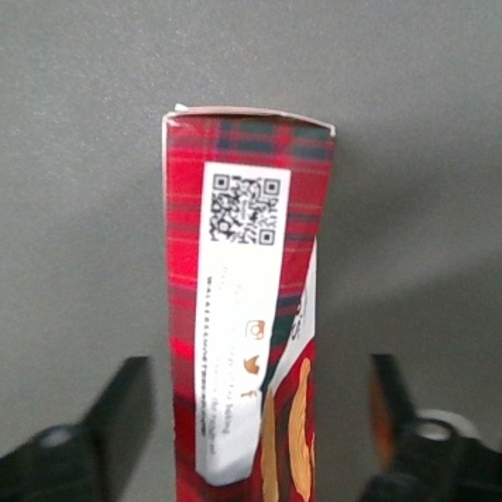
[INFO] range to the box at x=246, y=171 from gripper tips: 7.6 cm
